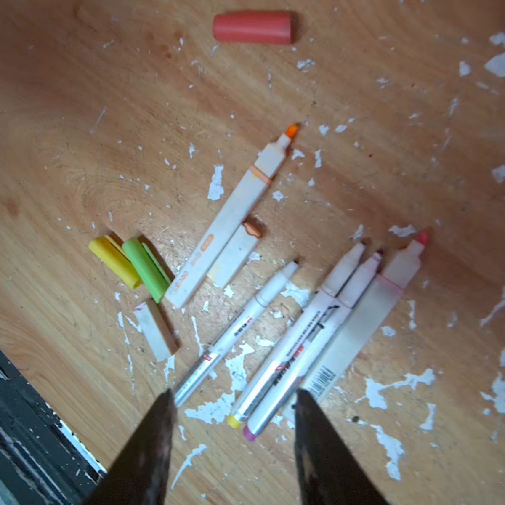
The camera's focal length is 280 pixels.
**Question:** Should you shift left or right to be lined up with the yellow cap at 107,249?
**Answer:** Left

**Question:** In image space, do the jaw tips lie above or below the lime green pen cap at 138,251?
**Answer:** Below

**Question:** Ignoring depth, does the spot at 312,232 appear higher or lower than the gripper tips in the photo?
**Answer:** Higher

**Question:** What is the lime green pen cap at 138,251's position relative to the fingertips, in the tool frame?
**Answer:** Left 6.0 cm; up 0.2 cm; forward 10.1 cm

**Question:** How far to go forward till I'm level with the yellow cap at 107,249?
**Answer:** 10.7 cm

